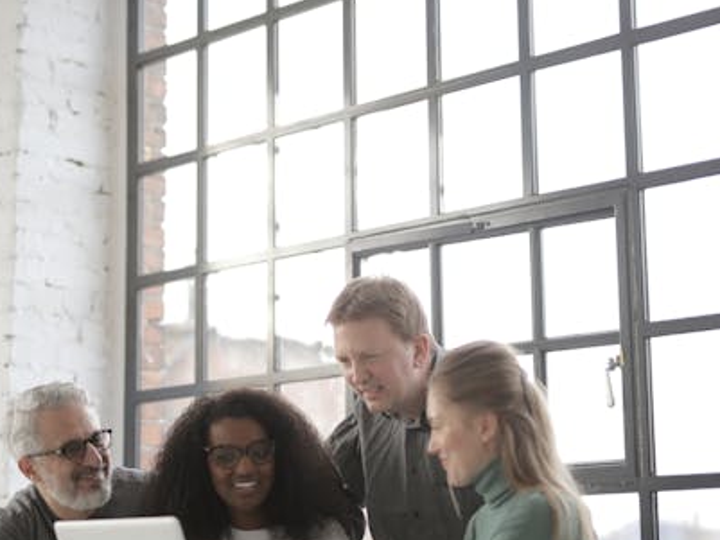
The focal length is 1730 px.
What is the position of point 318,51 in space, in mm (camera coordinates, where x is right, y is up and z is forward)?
(-132, 704, 5554)

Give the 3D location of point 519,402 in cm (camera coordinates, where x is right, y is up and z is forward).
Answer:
(29, -24, 313)

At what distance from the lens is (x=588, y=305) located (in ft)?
14.9

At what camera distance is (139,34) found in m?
6.23

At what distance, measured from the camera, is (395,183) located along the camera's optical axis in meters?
5.20

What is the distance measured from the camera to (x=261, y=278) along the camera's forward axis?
18.5 feet

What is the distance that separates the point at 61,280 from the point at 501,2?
193 cm

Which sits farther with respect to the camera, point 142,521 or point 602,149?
point 602,149

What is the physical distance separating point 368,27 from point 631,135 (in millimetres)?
1177

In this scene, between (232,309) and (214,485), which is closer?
(214,485)

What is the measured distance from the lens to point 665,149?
14.6ft

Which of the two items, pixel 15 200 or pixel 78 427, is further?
pixel 15 200

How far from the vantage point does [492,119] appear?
493cm

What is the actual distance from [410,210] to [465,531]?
1.78 meters

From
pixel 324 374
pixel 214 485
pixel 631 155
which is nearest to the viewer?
pixel 214 485

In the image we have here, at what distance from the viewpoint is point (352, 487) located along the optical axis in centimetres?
394

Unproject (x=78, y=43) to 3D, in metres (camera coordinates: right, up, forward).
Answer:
(-1.01, 0.81, 6.14)

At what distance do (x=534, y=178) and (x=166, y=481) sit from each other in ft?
5.08

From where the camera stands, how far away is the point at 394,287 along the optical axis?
375 cm

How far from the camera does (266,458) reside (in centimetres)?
357

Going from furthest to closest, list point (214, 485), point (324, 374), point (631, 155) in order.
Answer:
point (324, 374) → point (631, 155) → point (214, 485)

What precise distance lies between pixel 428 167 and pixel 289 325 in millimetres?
775

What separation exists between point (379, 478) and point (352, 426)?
0.22 metres
